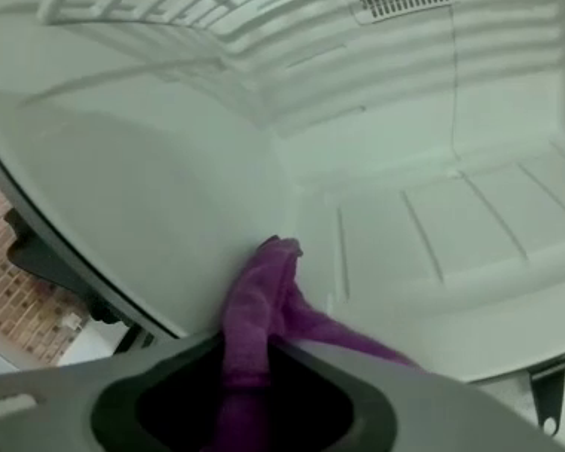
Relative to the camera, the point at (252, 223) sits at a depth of 6.3 in.
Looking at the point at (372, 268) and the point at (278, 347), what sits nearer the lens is the point at (278, 347).
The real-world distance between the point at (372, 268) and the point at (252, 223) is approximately 3.8 in.
